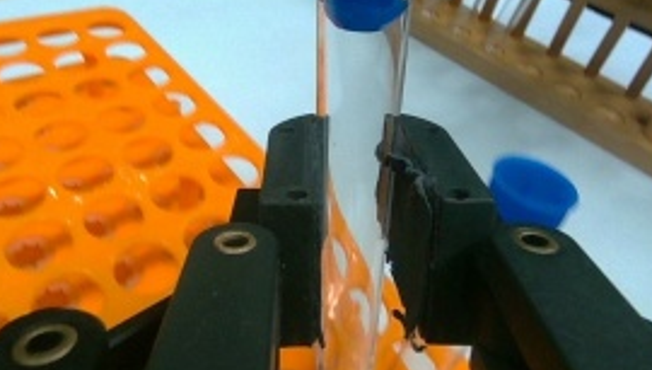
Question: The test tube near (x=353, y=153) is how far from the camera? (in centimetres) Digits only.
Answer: 8.0

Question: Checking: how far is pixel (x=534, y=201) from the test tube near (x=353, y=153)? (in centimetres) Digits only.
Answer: 3.5

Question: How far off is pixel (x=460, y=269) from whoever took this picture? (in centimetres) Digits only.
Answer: 7.6

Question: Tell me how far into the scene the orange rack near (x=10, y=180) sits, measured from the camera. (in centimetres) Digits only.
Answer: 16.5

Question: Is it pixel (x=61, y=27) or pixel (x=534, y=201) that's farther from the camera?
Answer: pixel (x=61, y=27)

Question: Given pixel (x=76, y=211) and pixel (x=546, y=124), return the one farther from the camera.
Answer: pixel (x=546, y=124)

